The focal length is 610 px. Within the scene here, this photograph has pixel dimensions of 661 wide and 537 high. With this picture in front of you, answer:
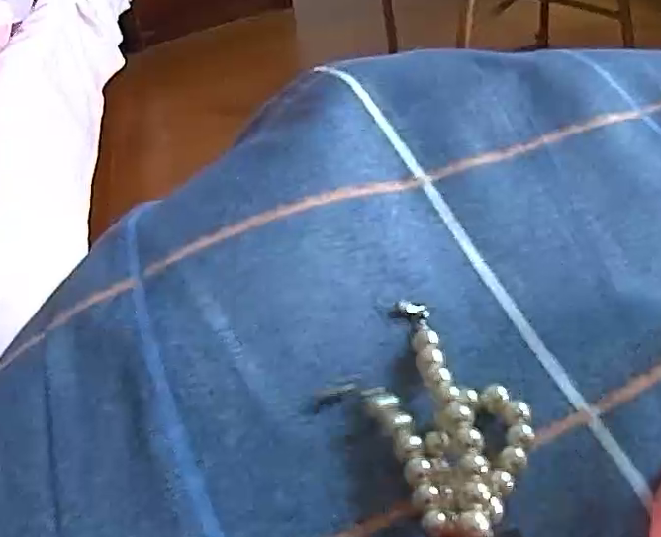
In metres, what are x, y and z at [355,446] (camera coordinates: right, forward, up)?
(0.005, 0.130, -0.039)

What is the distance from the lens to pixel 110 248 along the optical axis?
0.18m

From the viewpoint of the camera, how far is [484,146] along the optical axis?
193 millimetres

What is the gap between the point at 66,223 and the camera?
0.81 metres

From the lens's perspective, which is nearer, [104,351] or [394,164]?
[104,351]

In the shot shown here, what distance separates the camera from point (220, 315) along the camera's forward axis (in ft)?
0.51

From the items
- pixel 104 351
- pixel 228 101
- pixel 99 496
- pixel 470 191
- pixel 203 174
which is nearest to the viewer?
pixel 99 496

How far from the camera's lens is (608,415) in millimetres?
127

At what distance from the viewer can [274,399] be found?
0.458 ft

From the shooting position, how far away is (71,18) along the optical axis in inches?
43.58

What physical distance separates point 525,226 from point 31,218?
685mm

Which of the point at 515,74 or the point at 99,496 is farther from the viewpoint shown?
the point at 515,74

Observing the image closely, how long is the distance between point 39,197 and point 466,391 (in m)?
0.76

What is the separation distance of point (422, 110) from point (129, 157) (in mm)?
1280

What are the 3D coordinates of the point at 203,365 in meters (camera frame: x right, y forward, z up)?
(-0.032, 0.147, -0.023)

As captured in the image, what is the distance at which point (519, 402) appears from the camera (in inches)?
5.11

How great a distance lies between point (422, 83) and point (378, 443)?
143 millimetres
